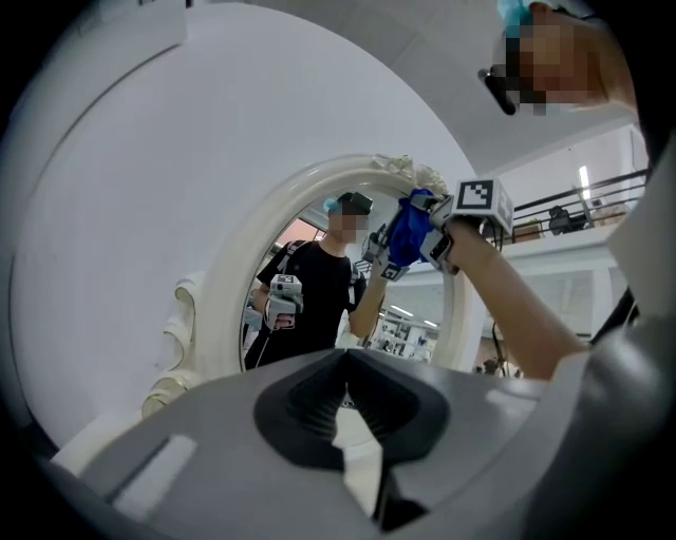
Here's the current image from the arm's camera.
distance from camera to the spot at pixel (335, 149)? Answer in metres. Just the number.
0.272
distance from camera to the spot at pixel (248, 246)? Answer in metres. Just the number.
0.202
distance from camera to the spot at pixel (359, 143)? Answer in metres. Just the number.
0.300
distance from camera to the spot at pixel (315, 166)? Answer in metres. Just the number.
0.250
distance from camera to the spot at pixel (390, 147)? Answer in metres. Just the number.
0.346
